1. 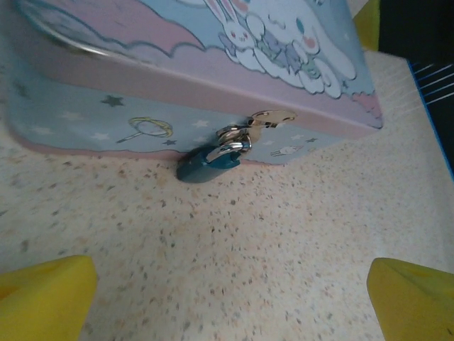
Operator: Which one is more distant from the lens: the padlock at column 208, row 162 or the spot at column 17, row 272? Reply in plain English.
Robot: I'd go with the padlock at column 208, row 162.
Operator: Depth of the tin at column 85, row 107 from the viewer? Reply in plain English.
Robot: It's roughly 8.3 cm from the lens.
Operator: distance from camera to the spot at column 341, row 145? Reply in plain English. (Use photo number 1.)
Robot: Somewhere near 27.8 cm.
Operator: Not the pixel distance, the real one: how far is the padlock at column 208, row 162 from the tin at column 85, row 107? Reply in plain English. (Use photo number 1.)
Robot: It's about 6.2 cm.
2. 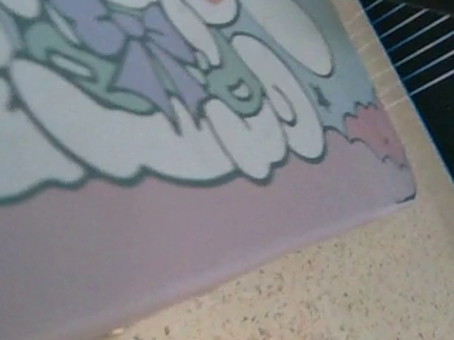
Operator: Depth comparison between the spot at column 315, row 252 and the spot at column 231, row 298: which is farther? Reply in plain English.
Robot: the spot at column 315, row 252
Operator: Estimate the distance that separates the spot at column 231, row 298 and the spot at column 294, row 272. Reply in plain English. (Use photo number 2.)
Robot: About 4.9 cm.
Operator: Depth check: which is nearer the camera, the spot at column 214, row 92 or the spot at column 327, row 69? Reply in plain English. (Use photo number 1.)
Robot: Closer: the spot at column 214, row 92
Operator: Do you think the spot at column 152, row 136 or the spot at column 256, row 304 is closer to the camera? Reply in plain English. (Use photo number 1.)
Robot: The closer one is the spot at column 152, row 136.
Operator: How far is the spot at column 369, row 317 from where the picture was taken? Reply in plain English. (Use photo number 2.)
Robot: Approximately 26.3 cm.
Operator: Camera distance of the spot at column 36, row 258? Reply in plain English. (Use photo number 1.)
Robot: Roughly 10.2 cm.
